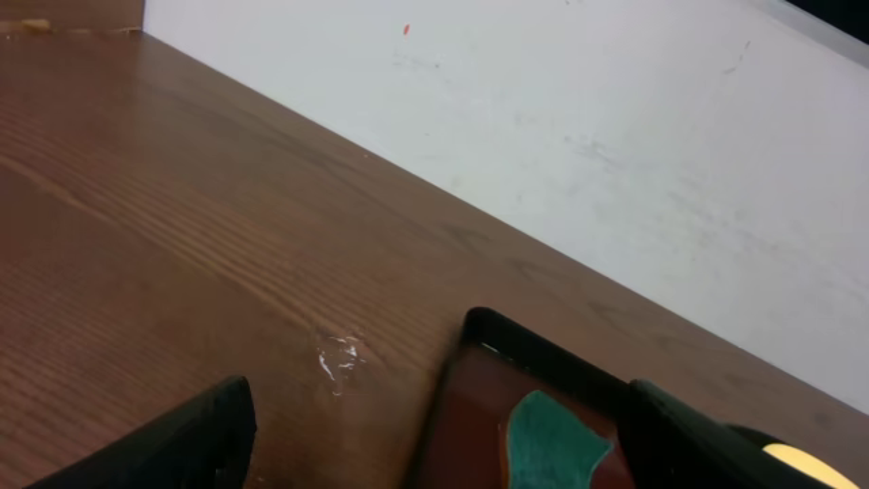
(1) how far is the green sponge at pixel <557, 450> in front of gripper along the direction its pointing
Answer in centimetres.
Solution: about 12.8 centimetres
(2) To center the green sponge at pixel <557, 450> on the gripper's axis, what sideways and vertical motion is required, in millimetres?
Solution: right by 78 millimetres / down by 174 millimetres
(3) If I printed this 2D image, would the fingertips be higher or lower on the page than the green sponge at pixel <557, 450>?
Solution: higher
